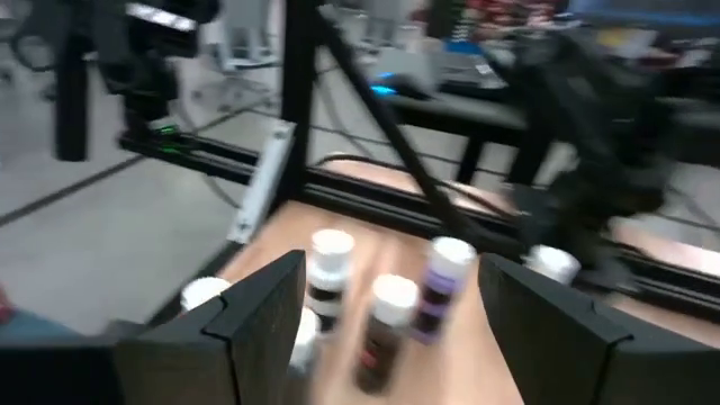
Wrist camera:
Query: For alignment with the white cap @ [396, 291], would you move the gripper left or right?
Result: It's right for the white cap @ [396, 291].
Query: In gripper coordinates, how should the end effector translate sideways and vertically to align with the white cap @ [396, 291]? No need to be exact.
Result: It's 1in right and 3in down.
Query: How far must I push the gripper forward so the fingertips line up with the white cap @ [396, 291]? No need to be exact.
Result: The white cap @ [396, 291] is 4in ahead.
